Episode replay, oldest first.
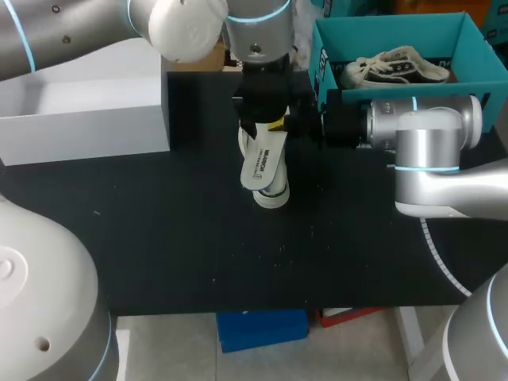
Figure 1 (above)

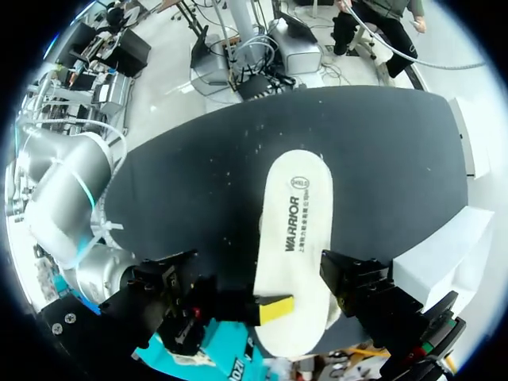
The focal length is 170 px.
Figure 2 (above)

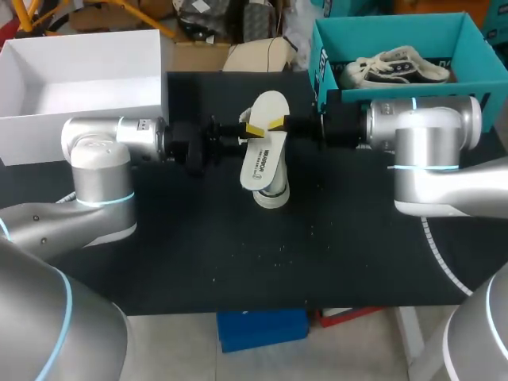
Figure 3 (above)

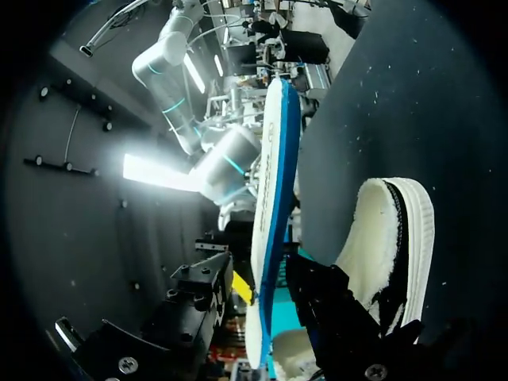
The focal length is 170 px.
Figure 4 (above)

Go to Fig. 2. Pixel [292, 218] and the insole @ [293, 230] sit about 0.5 inches from each other.
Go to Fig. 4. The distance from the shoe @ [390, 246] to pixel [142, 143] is 122.7 inches.
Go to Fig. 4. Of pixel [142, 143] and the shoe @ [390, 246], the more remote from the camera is pixel [142, 143].
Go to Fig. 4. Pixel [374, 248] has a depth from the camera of 4.2 inches.
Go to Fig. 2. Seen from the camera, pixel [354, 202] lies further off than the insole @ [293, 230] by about 4.8 inches.
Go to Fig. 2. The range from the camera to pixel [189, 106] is 42.3 inches.
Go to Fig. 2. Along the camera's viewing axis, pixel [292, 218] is 6.0 inches out.
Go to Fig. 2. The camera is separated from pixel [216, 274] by 12.8 inches.
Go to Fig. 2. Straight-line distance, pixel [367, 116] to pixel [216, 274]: 17.9 inches.
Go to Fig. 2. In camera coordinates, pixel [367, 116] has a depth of 10.0 inches.
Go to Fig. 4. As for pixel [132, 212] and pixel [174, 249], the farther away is pixel [174, 249].
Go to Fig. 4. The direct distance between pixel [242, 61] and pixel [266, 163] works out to 92.5 inches.
